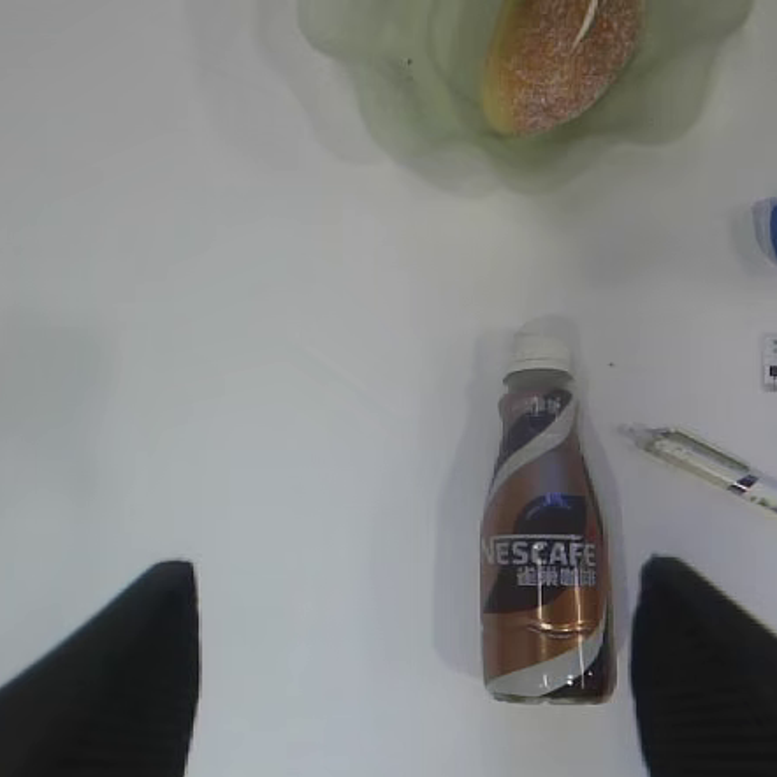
the coffee bottle maximum length - 16.3 centimeters
the coffee bottle width - 5.1 centimeters
3D dist the coffee bottle @ (545,566) to the white cap @ (533,350) - 10.2 centimeters
viewer distance to the white cap - 40.8 centimeters
